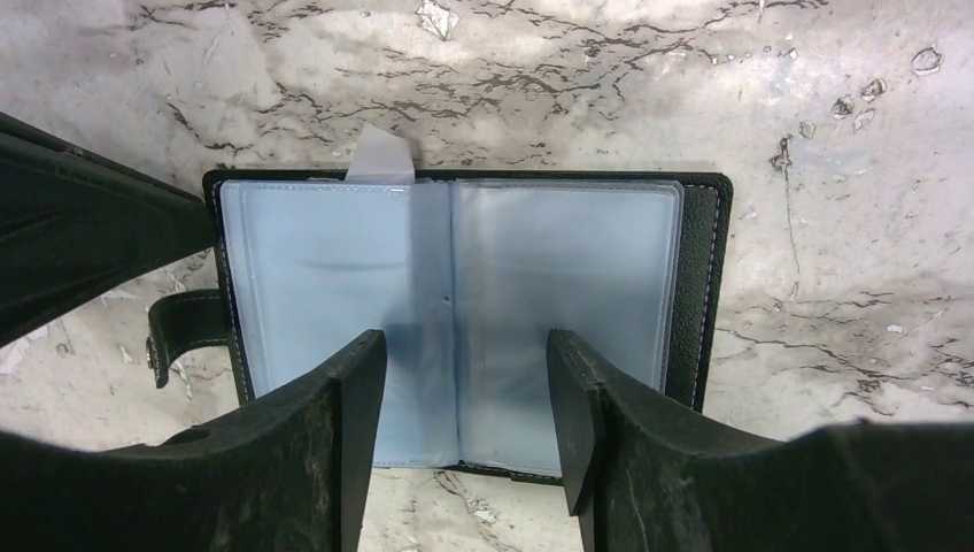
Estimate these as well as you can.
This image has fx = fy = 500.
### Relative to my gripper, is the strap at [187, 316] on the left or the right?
From what I can see, left.

